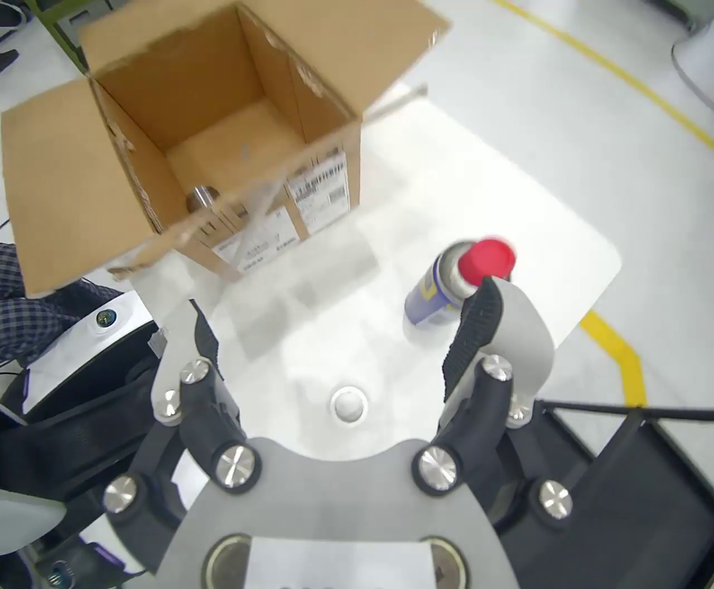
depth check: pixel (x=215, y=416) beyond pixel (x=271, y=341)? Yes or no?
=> No
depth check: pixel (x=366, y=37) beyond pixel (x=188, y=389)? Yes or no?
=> Yes
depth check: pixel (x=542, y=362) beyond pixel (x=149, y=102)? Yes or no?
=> No
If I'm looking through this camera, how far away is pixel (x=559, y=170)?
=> About 1179mm
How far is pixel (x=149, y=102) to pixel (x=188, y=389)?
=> About 514mm
